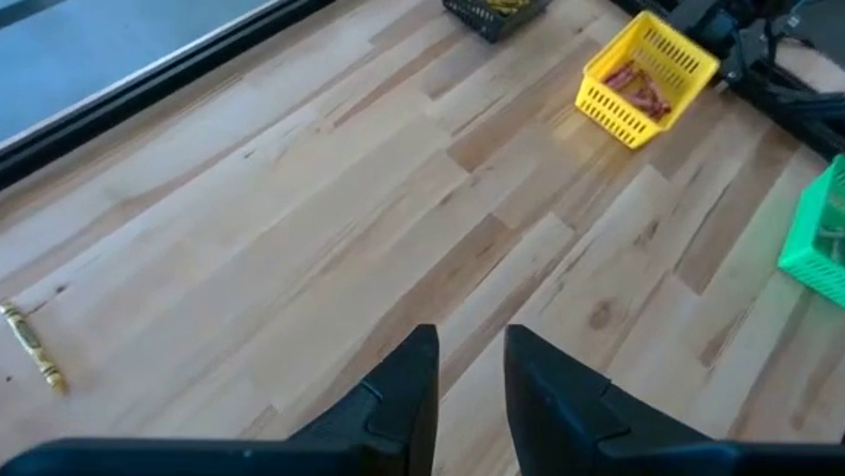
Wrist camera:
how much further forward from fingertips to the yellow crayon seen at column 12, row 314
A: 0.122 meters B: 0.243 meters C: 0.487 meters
B

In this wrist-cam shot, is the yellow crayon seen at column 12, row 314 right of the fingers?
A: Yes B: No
B

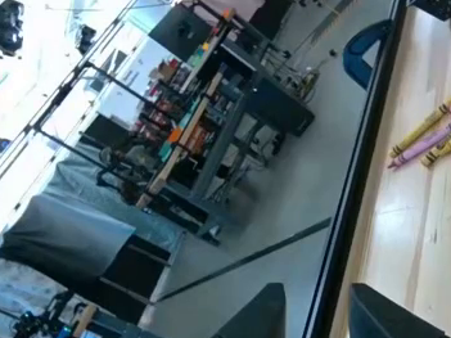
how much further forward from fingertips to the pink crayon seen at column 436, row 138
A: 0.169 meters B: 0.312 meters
B

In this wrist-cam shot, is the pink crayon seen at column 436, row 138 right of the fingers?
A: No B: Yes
B

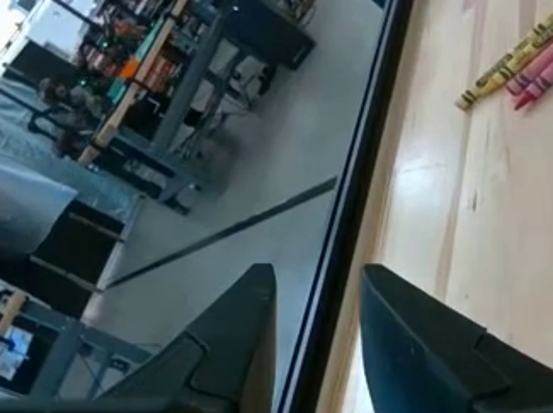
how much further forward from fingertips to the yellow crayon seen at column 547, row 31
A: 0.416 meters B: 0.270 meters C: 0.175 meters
B

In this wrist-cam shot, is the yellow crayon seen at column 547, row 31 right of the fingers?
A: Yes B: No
A

